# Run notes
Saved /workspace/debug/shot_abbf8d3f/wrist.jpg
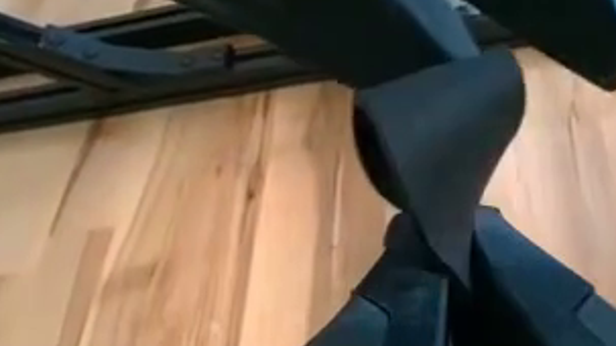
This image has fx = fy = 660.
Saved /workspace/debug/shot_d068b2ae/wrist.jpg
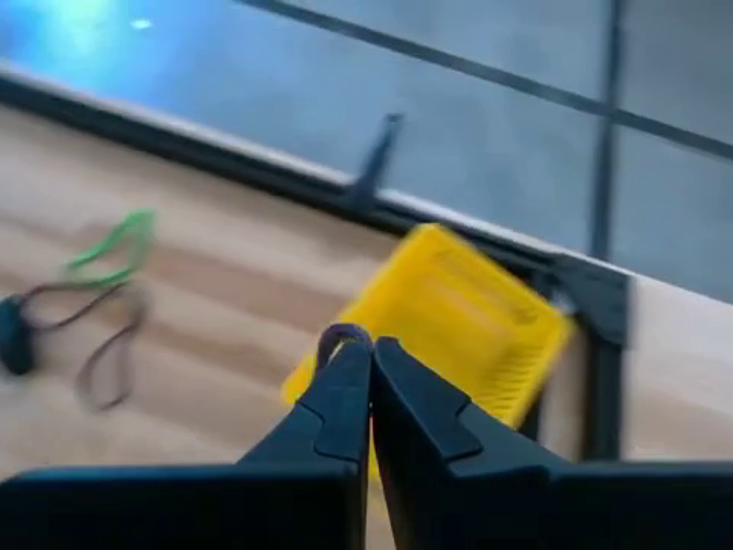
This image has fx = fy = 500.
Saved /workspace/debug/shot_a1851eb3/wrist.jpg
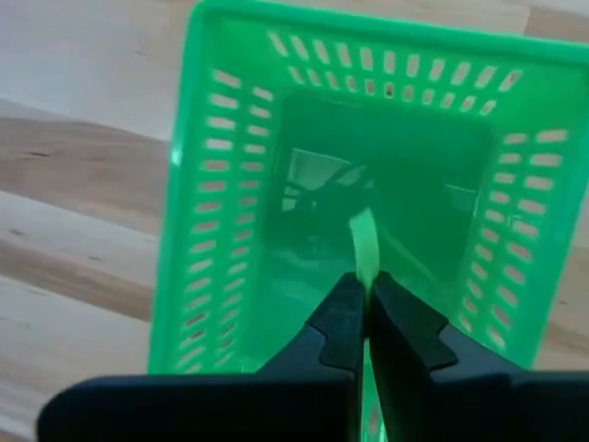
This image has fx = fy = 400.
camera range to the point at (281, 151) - 167 mm.
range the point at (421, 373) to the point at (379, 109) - 117 mm.
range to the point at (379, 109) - 153 mm.
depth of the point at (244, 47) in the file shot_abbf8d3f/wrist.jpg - 397 mm.
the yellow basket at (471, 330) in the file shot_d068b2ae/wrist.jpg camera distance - 360 mm.
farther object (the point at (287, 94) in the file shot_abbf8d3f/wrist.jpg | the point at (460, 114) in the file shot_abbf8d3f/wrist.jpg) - The point at (287, 94) in the file shot_abbf8d3f/wrist.jpg.
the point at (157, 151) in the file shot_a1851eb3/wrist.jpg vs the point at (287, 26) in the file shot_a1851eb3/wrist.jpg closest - The point at (287, 26) in the file shot_a1851eb3/wrist.jpg.
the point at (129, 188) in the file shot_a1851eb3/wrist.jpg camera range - 192 mm.
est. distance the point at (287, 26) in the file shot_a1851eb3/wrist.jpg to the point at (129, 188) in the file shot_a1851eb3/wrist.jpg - 117 mm.
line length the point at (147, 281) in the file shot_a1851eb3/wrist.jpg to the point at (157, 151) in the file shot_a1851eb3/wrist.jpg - 62 mm.
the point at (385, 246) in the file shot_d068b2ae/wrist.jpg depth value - 389 mm.
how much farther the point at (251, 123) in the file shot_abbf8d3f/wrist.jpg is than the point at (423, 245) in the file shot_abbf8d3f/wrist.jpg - 308 mm.
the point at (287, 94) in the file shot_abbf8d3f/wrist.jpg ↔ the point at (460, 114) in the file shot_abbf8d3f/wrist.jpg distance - 316 mm.
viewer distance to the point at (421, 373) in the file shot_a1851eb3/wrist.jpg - 59 mm.
